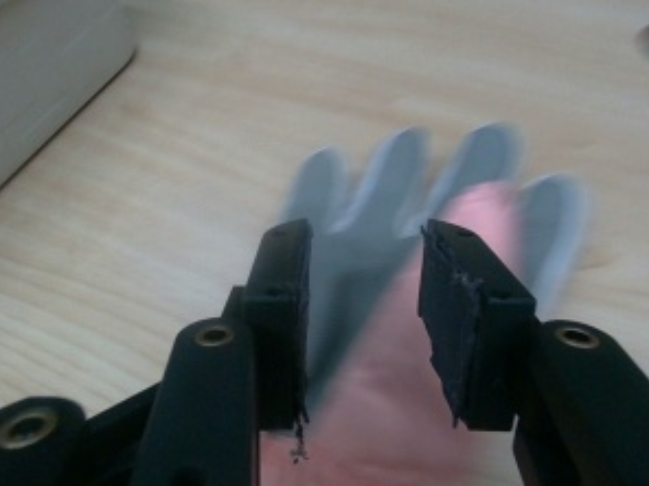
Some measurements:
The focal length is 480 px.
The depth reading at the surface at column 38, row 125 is 0.241 meters.
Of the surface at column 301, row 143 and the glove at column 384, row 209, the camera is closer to the glove at column 384, row 209.
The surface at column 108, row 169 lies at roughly 0.241 meters from the camera.
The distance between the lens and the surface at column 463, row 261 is 0.086 meters.
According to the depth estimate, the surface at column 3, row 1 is 0.198 meters from the camera.
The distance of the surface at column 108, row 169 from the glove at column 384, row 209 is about 0.145 meters.
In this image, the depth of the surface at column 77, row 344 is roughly 0.189 meters.
